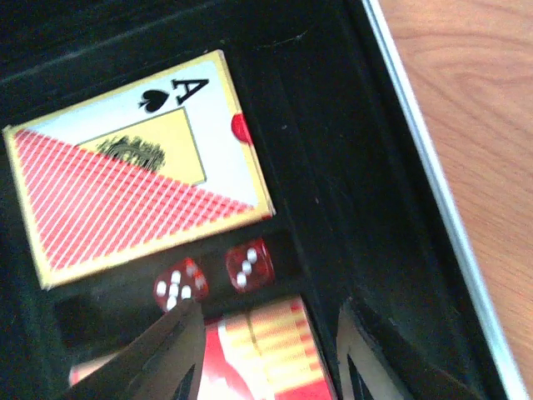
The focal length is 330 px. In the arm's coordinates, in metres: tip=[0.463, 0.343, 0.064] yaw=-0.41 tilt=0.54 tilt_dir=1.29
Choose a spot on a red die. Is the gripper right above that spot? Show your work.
Red die: pixel (248, 262)
Going straight down, the gripper lands at: (275, 299)
Gap right in the picture ≈ -0.011 m
Gap up in the picture ≈ 0.012 m
Picture right, in the arm's axes = (cos(yaw), sin(yaw)) = (cos(-0.41), sin(-0.41)) = (0.917, -0.399)
Picture up, in the arm's axes = (-sin(yaw), cos(yaw)) = (0.399, 0.917)
Move = gap right × picture right + gap up × picture up = -0.011 × (0.917, -0.399) + 0.012 × (0.399, 0.917) = (-0.005, 0.015) m
New position = tip + move = (0.463, 0.343) + (-0.005, 0.015) = (0.458, 0.358) m
Length of the move = √((-0.005)² + 0.015²) = 0.016 m
Lined up (within 0.02 m)? 0.016 < 0.02, so yes
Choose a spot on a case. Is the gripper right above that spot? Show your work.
Case: pixel (365, 231)
Going straight down, the gripper lands at: (275, 299)
Gap right in the picture ≈ 0.035 m
Gap up in the picture ≈ 0.024 m
Picture right, in the arm's axes = (cos(yaw), sin(yaw)) = (cos(-0.41), sin(-0.41)) = (0.917, -0.399)
Picture up, in the arm's axes = (-sin(yaw), cos(yaw)) = (0.399, 0.917)
Move = gap right × picture right + gap up × picture up = 0.035 × (0.917, -0.399) + 0.024 × (0.399, 0.917) = (0.042, 0.008) m
New position = tip + move = (0.463, 0.343) + (0.042, 0.008) = (0.505, 0.351) m
Length of the move = √(0.042² + 0.008²) = 0.043 m
Lined up (within 0.02 m)? 0.043 ≥ 0.02, so no
